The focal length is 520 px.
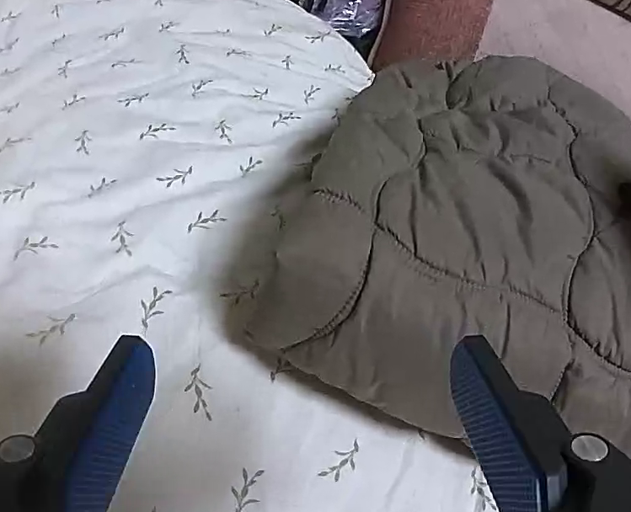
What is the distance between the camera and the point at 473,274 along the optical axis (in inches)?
8.88

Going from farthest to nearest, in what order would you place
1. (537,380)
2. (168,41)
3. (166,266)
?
(168,41), (166,266), (537,380)

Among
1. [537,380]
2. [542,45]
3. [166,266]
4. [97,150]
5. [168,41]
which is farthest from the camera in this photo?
[542,45]

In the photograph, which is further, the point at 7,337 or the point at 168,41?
the point at 168,41

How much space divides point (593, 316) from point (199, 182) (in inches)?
9.94

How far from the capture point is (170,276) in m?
0.28

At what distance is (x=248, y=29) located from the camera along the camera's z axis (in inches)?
19.24

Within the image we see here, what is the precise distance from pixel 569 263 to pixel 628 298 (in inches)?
1.49

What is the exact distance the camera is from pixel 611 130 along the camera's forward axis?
13.13 inches

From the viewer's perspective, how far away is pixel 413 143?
0.946 feet

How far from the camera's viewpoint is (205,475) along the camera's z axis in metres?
0.21

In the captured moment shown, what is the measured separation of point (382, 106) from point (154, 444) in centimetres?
24.5

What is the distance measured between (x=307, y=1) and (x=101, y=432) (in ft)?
1.93

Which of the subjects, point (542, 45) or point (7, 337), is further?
point (542, 45)

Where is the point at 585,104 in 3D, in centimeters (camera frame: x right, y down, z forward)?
(21.1, -11.3, 35.3)

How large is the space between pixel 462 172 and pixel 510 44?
0.33 meters

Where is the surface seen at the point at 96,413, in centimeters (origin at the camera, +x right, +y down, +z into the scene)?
(-3.9, 2.9, 8.4)

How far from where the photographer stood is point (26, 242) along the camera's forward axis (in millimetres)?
258

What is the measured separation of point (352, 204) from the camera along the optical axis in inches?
9.61

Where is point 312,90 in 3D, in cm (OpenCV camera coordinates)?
(-0.3, -15.4, 46.7)

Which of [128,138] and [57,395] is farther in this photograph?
[128,138]

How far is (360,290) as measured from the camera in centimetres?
21.9

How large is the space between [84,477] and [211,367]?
0.18 m
